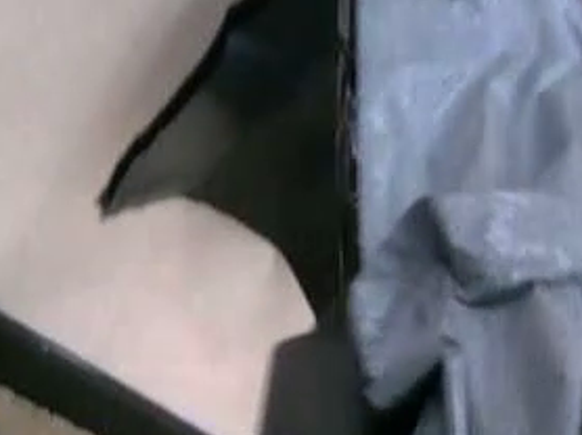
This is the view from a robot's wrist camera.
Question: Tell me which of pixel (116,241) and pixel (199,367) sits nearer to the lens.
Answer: Pixel (116,241).

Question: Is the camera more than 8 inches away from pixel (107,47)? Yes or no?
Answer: Yes.

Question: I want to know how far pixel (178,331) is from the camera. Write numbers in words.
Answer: Twenty-one inches.

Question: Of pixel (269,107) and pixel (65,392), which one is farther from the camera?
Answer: Pixel (65,392).

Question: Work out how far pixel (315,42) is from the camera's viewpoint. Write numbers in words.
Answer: Fourteen inches.

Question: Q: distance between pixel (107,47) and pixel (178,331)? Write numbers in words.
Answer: Eight inches.

